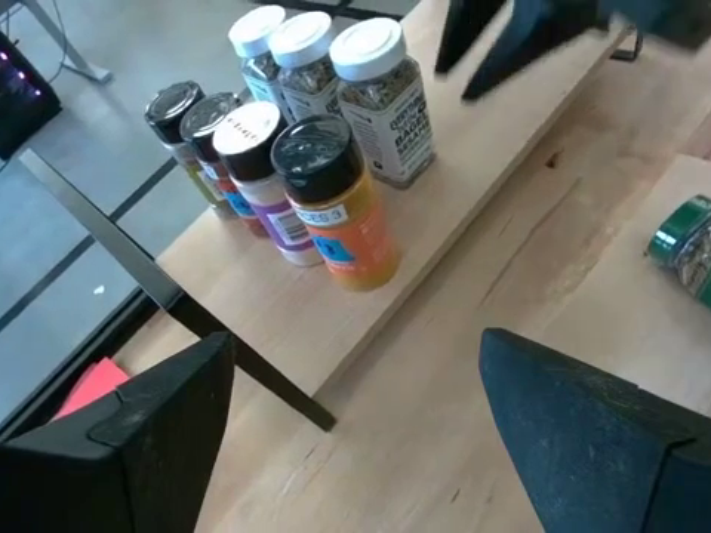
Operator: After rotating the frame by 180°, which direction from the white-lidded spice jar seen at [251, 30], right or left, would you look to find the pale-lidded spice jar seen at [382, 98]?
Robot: left
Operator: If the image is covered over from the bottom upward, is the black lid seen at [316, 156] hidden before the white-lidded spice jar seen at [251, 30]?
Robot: yes
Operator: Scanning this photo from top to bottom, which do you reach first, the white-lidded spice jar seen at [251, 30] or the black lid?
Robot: the white-lidded spice jar
